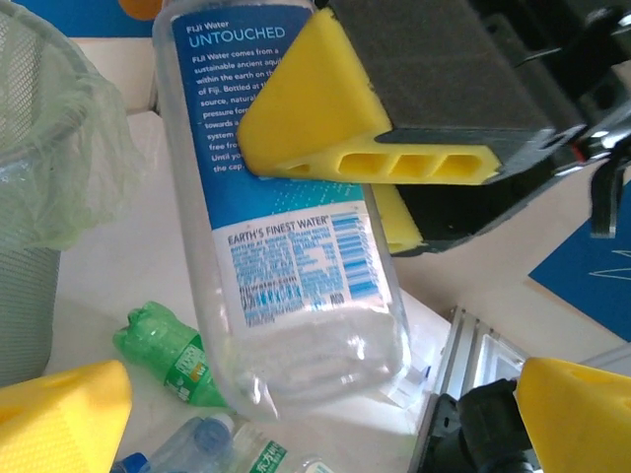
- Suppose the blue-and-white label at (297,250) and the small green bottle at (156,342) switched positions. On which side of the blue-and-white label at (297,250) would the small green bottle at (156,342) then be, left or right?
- right
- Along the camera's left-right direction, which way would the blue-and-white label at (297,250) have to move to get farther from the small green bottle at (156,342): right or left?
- right
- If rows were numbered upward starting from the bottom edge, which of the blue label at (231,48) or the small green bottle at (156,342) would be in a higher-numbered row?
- the blue label
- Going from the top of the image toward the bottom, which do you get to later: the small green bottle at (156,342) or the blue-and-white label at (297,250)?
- the small green bottle
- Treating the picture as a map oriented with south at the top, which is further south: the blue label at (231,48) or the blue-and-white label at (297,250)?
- the blue label
